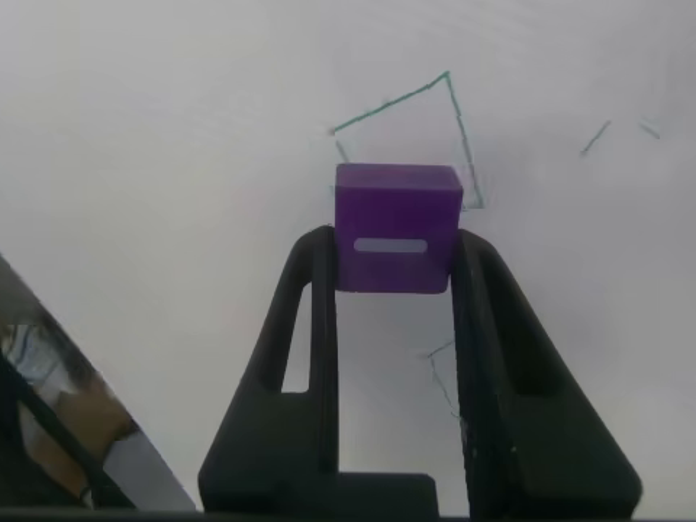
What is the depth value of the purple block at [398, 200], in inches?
4.3 inches

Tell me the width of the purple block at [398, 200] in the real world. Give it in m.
0.030 meters

